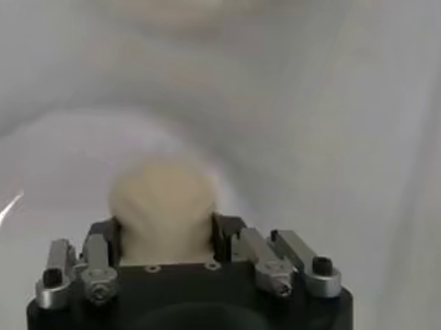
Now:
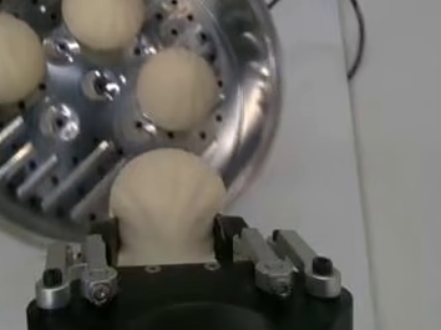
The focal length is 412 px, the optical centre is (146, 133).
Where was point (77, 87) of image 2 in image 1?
out of view
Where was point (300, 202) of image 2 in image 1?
[381, 72]
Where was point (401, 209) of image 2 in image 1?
out of view
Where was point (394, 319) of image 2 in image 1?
[439, 230]
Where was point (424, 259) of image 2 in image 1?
out of view
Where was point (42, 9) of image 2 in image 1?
out of view
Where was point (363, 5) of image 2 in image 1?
out of view
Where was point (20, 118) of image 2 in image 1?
out of view
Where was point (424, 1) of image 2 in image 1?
out of view
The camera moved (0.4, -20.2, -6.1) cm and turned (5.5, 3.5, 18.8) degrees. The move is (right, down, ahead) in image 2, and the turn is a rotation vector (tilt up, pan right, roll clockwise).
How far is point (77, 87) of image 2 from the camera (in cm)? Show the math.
Same point in image 1: out of view, so can't triangulate
Depth by eye ≈ 38.4 cm
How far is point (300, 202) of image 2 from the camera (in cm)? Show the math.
Same point in image 1: (381, 72)
Lens distortion: small
Without the rotation = (381, 72) rotated by (-5.5, -3.5, -18.8) degrees = (321, 48)
Shift in y = 48 - 202 = -154 px
Pixels from centre = 48 - 133 = -85 px
Depth = (focal length × move down - pixels from centre × move ahead) / shift = (412 × (-20.2) - (-85) × (-6.1)) / (-154) = (-8322.4 - 518.5) / (-154) = -8840.9 / (-154) = 57.4 cm
